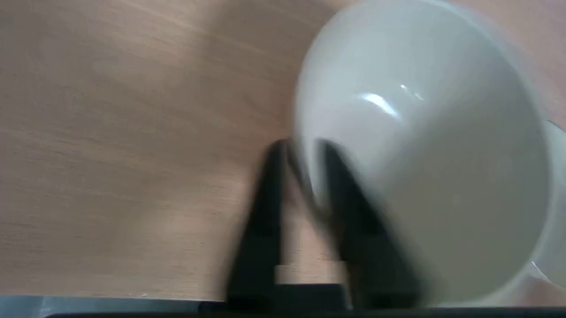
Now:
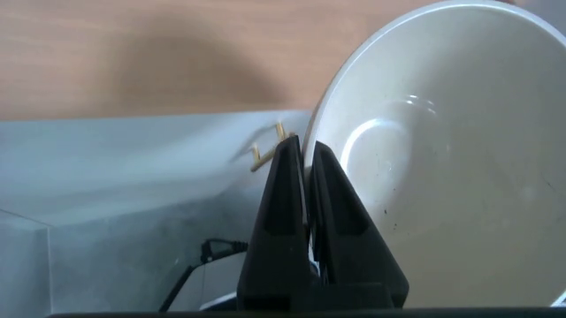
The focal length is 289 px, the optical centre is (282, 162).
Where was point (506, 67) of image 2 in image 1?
out of view
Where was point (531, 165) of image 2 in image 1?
out of view
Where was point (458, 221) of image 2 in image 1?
out of view
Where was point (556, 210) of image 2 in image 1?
out of view
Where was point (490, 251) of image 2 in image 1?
out of view
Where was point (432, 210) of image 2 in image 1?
out of view
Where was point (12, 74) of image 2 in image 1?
out of view
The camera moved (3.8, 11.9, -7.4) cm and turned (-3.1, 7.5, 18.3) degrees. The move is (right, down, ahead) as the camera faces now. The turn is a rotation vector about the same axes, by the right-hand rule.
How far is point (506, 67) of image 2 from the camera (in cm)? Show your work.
Same point in image 1: out of view, so can't triangulate
Depth: about 13.4 cm
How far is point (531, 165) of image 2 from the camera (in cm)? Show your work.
Same point in image 1: out of view, so can't triangulate
Depth: about 14.3 cm
